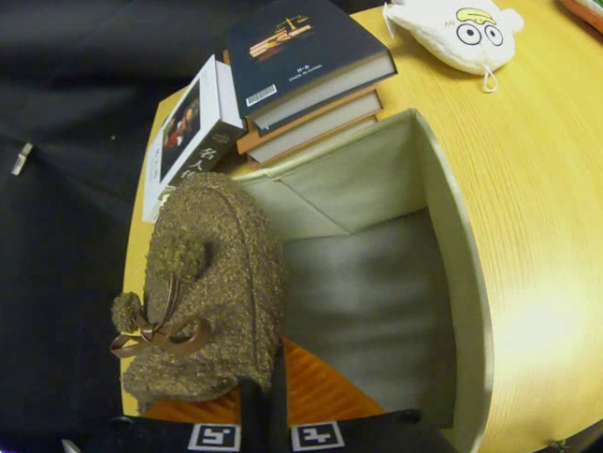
Q: What is the Euclidean distance between the open storage box at (369, 291) and the spot at pixel (489, 342)? (Unit: inches) Use a full sentence.
A: The straight-line distance between the open storage box at (369, 291) and the spot at pixel (489, 342) is 7.7 inches.
Q: Given the spot at pixel (340, 149) and the open storage box at (369, 291), return the one farther from the camera. Use a full sentence.
A: As for the spot at pixel (340, 149) and the open storage box at (369, 291), the farther away is the open storage box at (369, 291).
Q: how far the spot at pixel (86, 241) from the spot at pixel (340, 149)
(Unit: inches) Reply in plain English.
A: Straight-line distance, the spot at pixel (86, 241) to the spot at pixel (340, 149): 35.0 inches.
